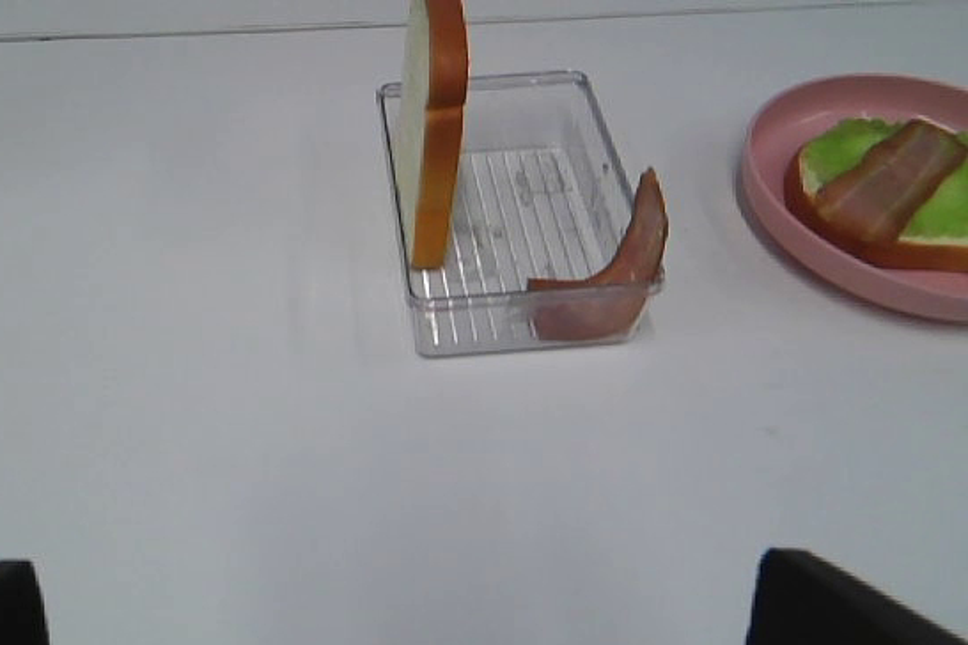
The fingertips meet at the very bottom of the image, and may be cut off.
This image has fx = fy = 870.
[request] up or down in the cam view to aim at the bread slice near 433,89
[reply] Up
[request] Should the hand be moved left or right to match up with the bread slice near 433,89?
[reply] Right
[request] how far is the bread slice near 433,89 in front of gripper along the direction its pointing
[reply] 14 inches
